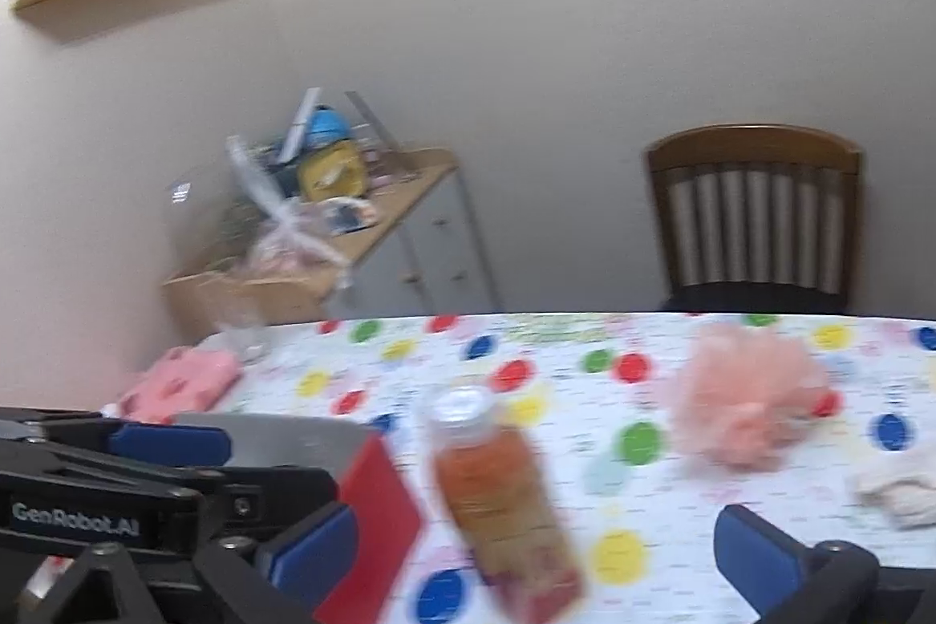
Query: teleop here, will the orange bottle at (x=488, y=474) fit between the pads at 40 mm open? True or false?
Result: false
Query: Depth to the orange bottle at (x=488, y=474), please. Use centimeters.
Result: 31.0 cm
